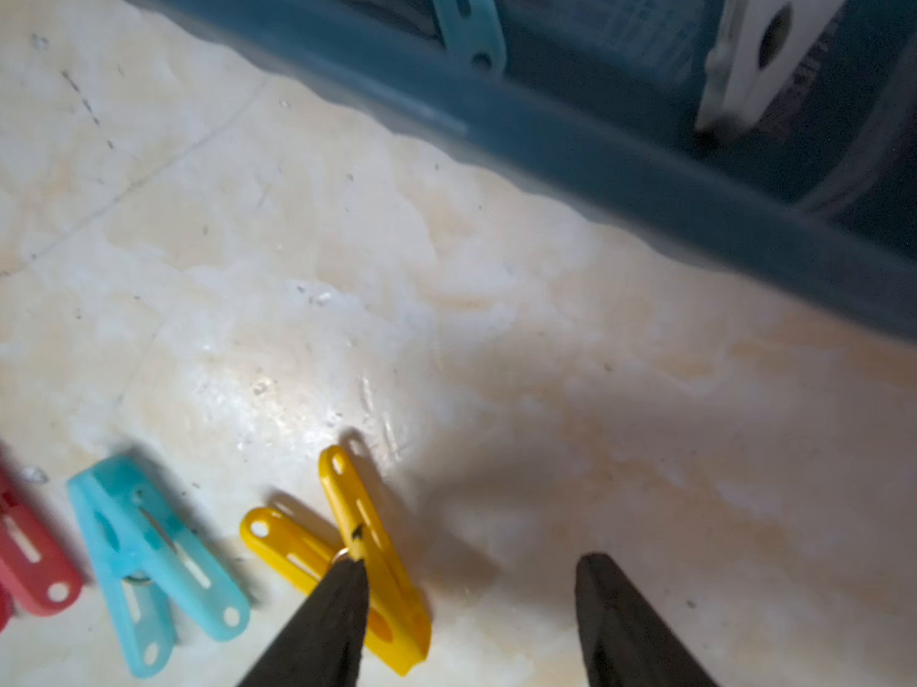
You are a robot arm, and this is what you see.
The left-right offset of the yellow clothespin @ <297, 554> with respect to the end effector is 4 cm left.
In this image, the blue clothespin @ <151, 559> sits on the gripper's left.
The image puts the blue clothespin @ <151, 559> at a depth of 11 cm.
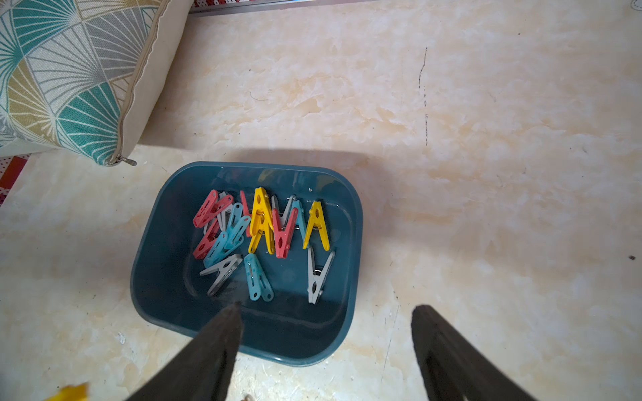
The left-right offset of the blue clothespin @ <259, 287> with respect to the end effector is 7 cm left.
In this image, the red clothespin @ <282, 236> sits on the gripper's left.
The image puts the blue clothespin @ <259, 287> at a depth of 26 cm.
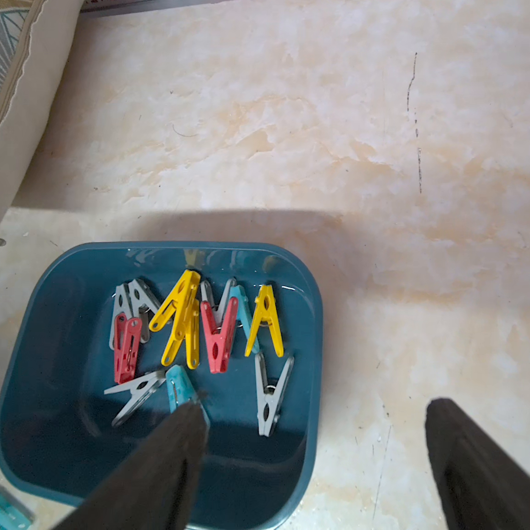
The left-right offset of the dark teal storage box @ <58, 446> with respect to the end effector is 20 cm left.
The image puts the dark teal storage box @ <58, 446> at a depth of 24 cm.
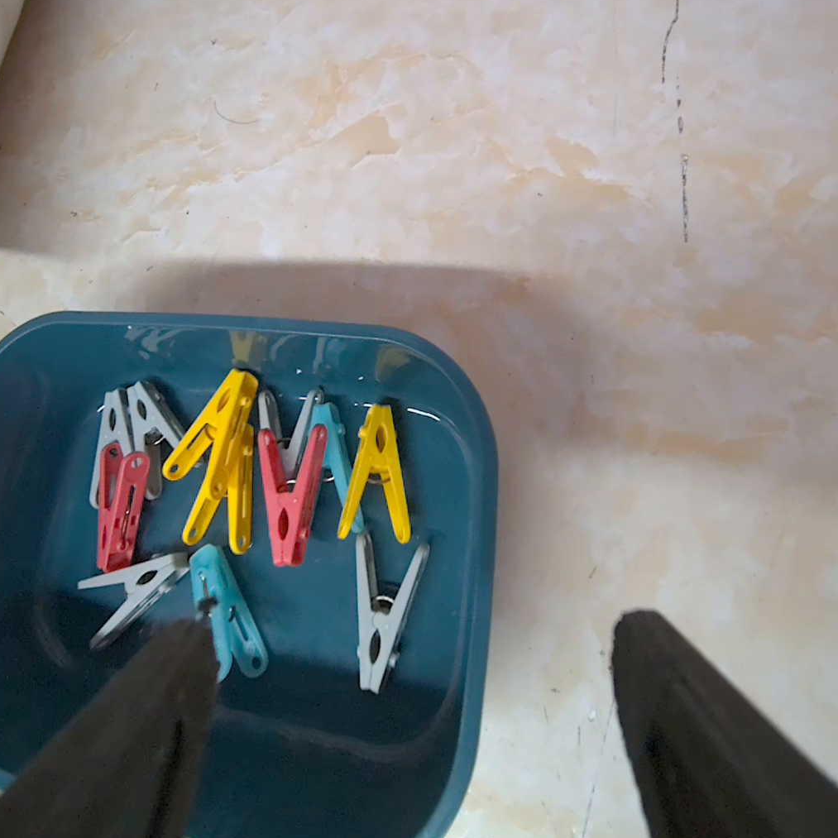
The left-right offset of the dark teal storage box @ <332, 763> with respect to the end effector is 3 cm left.
The image puts the dark teal storage box @ <332, 763> at a depth of 21 cm.
